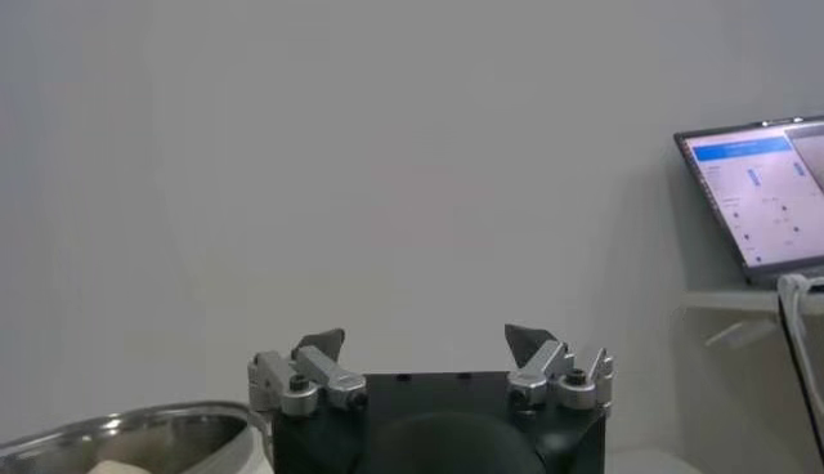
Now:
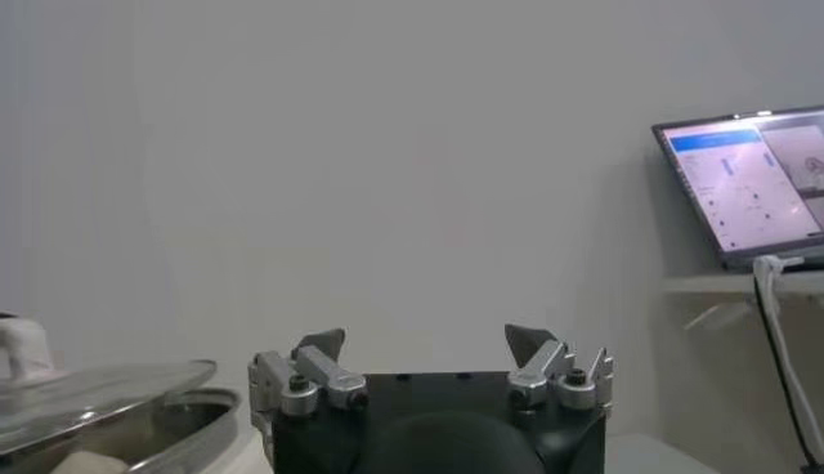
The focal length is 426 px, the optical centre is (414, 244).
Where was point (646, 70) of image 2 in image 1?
[670, 76]
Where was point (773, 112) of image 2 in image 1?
[804, 119]
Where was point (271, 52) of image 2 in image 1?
[289, 61]
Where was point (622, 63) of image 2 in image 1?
[644, 70]
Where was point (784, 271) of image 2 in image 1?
[811, 291]
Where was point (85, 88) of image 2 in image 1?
[112, 98]
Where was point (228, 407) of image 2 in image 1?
[245, 422]
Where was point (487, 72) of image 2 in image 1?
[504, 80]
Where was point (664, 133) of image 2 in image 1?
[687, 142]
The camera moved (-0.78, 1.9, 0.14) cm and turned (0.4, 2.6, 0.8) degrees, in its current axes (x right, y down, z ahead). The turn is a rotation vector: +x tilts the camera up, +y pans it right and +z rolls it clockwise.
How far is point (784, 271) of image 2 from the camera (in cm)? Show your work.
Match in image 1: (811, 291)
Lens distortion: small
Corrected for the turn = (811, 291) rotated by (-0.4, -2.6, -0.8) degrees = (777, 287)
Parallax in y = 287 − 271 = 16 px
Pixels from centre = 287 − 244 = 43 px
Depth = (focal length × move down − pixels from centre × move ahead) / parallax = (426 × 1.9 − 43 × 0.14) / 16 = (809.4 − 6.02) / 16 = 803.38 / 16 = 50.2 cm
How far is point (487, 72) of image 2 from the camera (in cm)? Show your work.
Match in image 1: (504, 80)
Lens distortion: small
Corrected for the turn = (504, 80) rotated by (-0.4, -2.6, -0.8) degrees = (482, 84)
Parallax in y = 84 − 72 = 12 px
Pixels from centre = 84 − 244 = -160 px
Depth = (focal length × move down − pixels from centre × move ahead) / parallax = (426 × 1.9 − (-160) × 0.14) / 12 = (809.4 − (-22.4)) / 12 = 831.8 / 12 = 69.3 cm
